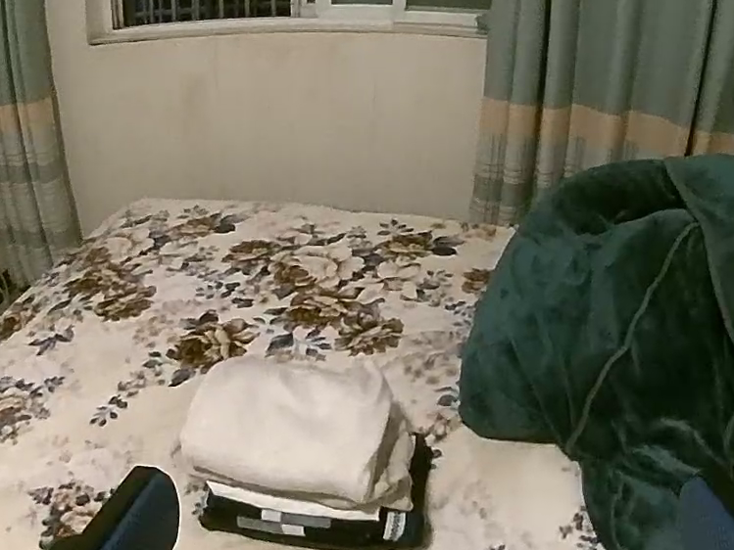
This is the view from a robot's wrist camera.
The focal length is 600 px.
Which of the dark green garment at column 673, row 320 and the white garment at column 309, row 431 is at the greater distance from the camera?
Answer: dark green garment
What would a ruler say the white garment at column 309, row 431 is, lengthwise, in mm? A rough figure will do. Just the number.
Answer: 312
